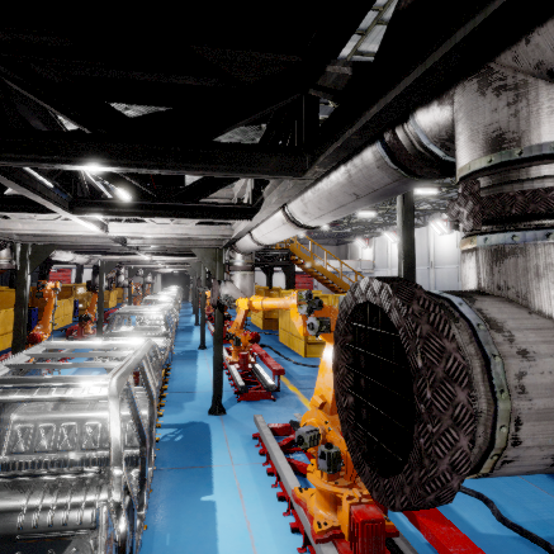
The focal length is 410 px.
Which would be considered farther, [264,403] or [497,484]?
[264,403]

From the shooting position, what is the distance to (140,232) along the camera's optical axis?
20.2 ft

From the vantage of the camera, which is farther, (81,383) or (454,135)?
(81,383)

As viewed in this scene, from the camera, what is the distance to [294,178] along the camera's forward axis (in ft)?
8.37

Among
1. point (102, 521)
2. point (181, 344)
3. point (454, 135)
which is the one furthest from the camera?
point (181, 344)

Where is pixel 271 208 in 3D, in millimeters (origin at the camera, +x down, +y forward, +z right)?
(-638, 3666, -57)

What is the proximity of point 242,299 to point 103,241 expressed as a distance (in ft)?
13.1

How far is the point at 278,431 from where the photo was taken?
731 centimetres

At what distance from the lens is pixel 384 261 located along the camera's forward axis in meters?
47.6

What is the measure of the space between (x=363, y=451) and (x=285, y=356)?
13.9 metres

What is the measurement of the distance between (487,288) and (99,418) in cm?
516

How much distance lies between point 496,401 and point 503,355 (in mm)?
108

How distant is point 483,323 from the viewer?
3.46 feet

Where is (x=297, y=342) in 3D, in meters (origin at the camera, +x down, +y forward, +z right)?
(2.43, 15.86, 0.71)

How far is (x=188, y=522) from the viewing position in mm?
4812

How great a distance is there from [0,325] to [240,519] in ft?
45.4

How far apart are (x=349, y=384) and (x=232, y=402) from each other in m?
8.39

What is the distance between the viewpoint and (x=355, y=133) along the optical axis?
177 cm

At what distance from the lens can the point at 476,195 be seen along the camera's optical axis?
1.16 metres

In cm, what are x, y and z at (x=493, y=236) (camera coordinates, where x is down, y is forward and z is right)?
(-12, 121, 62)

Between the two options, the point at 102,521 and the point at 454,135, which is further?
the point at 102,521

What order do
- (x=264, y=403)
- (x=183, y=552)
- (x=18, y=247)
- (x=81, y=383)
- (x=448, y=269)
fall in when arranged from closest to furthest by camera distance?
1. (x=81, y=383)
2. (x=183, y=552)
3. (x=18, y=247)
4. (x=264, y=403)
5. (x=448, y=269)

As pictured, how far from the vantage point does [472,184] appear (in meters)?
1.16
